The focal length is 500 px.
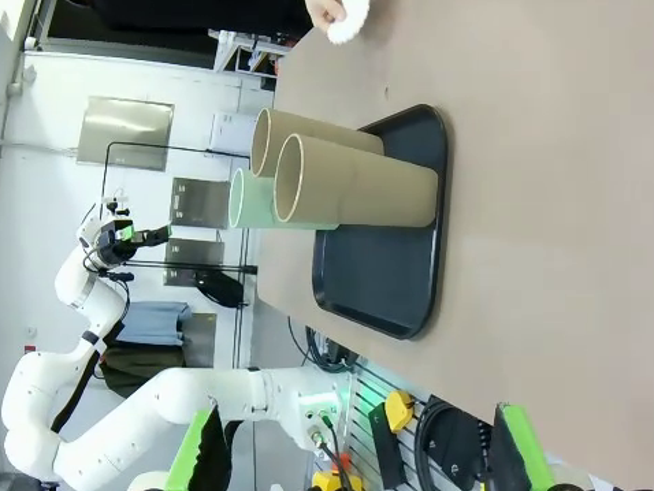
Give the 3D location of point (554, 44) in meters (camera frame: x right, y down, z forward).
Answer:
(0.191, -0.175, 0.368)

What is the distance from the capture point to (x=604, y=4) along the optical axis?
315 mm

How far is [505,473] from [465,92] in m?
0.438

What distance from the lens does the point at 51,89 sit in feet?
12.690

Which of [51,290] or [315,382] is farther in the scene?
[51,290]

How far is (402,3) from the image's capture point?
2.041 ft

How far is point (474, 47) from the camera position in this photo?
0.473 m

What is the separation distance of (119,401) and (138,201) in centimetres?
176.7

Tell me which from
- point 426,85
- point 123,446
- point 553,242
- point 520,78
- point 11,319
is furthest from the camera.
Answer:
point 11,319

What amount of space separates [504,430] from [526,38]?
0.393m

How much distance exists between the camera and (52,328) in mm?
3895

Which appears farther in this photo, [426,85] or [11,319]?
[11,319]

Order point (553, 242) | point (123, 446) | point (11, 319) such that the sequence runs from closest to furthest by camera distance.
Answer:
point (553, 242), point (123, 446), point (11, 319)

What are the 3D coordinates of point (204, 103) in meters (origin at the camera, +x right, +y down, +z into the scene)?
(-1.114, -1.299, 4.299)

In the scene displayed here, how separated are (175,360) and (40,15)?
11.348ft

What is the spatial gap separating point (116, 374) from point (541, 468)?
4284 millimetres

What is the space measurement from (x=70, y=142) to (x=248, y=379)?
3.831 m

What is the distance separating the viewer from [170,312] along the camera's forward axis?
13.609ft

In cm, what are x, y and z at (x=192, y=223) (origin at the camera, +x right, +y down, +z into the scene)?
(-119.4, -20.3, 428.8)

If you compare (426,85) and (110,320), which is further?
(110,320)

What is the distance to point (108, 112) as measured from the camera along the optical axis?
4023 millimetres

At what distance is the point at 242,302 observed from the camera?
435.8cm

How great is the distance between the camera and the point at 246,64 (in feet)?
12.255
